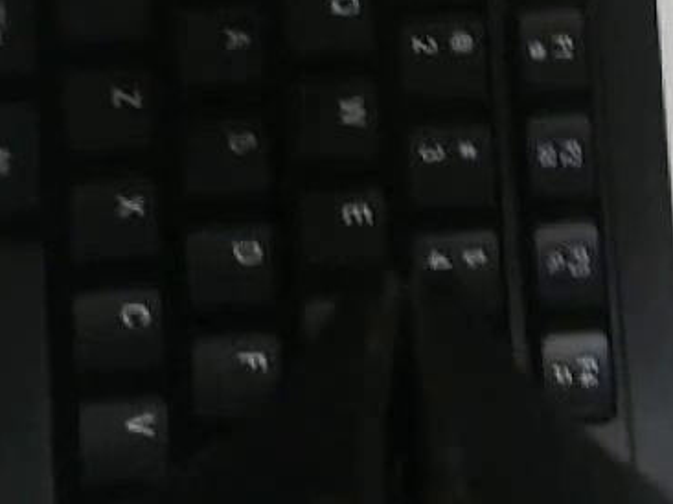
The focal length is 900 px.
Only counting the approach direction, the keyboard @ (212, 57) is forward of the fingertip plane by 4.7cm.
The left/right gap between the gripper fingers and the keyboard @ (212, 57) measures 3.1cm to the left.
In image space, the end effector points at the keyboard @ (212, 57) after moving up.
